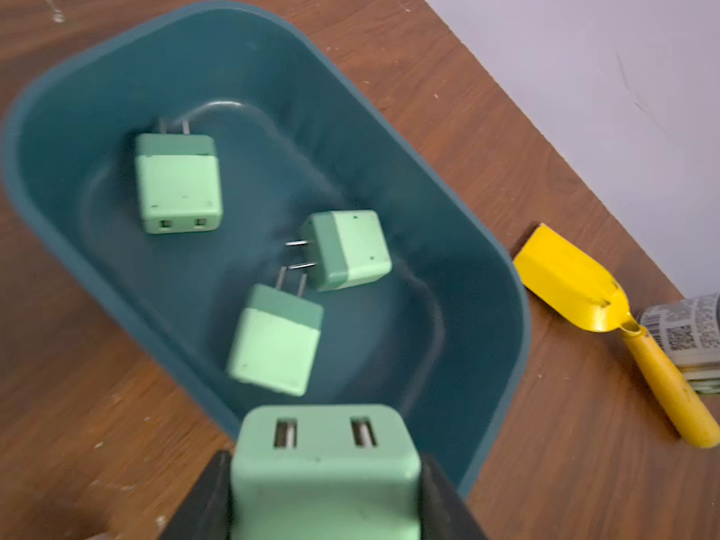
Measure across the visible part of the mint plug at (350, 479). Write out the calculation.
Actual span ≈ 3.6 cm
Edges: (230, 479), (420, 479)
Span in the image = 420 − 230 = 190 px
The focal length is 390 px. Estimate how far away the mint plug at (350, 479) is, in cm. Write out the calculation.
Depth = focal length × actual span / span in the image = 390 × 3.6 / 190 = 7.4 cm
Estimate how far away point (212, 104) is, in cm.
24.3
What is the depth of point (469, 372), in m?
0.224
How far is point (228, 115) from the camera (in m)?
0.248
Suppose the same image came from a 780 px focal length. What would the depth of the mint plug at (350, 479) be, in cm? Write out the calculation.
Depth = focal length × actual span / span in the image = 780 × 3.6 / 190 = 14.8 cm
